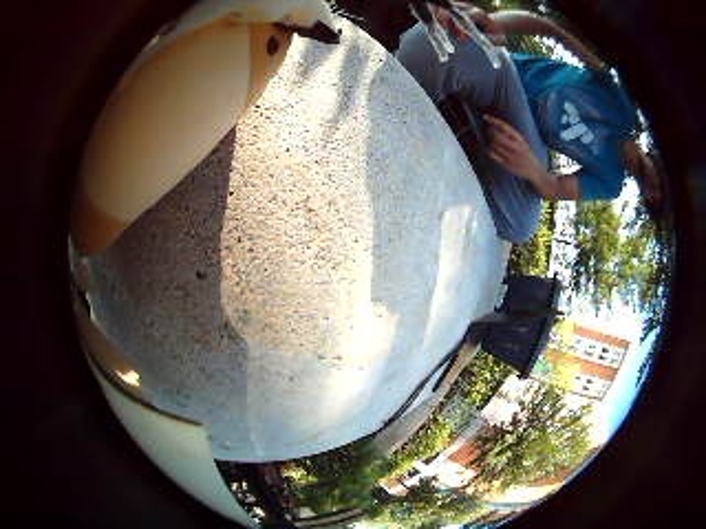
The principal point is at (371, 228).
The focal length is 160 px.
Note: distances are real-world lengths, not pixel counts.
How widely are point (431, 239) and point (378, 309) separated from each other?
0.319 feet

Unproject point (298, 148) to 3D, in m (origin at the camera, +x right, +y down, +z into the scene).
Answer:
(-0.041, -0.056, 0.084)

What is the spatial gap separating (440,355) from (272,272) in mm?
363

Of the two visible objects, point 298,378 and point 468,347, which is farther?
point 468,347

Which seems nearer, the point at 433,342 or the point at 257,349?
the point at 257,349

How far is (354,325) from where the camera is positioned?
0.132 metres

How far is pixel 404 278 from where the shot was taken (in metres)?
0.162

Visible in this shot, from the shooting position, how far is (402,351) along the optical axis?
190 millimetres

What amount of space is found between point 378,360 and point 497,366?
4822mm

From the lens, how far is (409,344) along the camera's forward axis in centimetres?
19.6

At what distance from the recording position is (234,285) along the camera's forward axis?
0.243 ft

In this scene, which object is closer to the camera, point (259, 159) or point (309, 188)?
point (259, 159)

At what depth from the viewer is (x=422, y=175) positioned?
0.157 meters

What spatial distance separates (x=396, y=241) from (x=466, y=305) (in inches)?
11.49

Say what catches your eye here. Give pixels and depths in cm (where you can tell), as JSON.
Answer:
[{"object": "black box", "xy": [523, 331]}, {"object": "grey speckled table", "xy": [332, 265], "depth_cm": 11.1}, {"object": "cream plush toy", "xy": [177, 109]}]

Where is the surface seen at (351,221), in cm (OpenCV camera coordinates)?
(-1.2, -1.6, 11.5)

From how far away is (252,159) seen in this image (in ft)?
0.231

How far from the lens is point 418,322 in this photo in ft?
0.647
